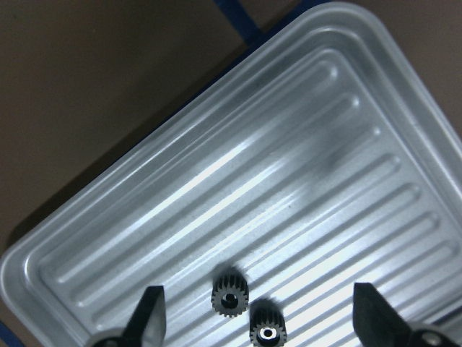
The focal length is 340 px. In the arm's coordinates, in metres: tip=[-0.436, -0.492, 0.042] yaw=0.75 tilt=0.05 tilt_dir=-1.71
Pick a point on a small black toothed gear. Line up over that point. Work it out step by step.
Small black toothed gear: pixel (229, 293)
Spot straight below the gripper: (255, 257)
Gap right in the image ≈ -0.016 m
Gap up in the image ≈ -0.020 m
Image right, in the arm's axes = (cos(yaw), sin(yaw)) = (cos(0.75), sin(0.75)) = (0.732, 0.682)
Image up, in the arm's axes = (-sin(yaw), cos(yaw)) = (-0.682, 0.732)
Move = gap right × image right + gap up × image up = -0.016 × (0.732, 0.682) + (-0.020) × (-0.682, 0.732) = (0.002, -0.026) m
New position = tip + move = (-0.436, -0.492) + (0.002, -0.026) = (-0.434, -0.518) m
Length of the move = √(0.002² + (-0.026)²) = 0.026 m
Lined up to begin with (within 0.02 m)? 0.026 ≥ 0.02, so no
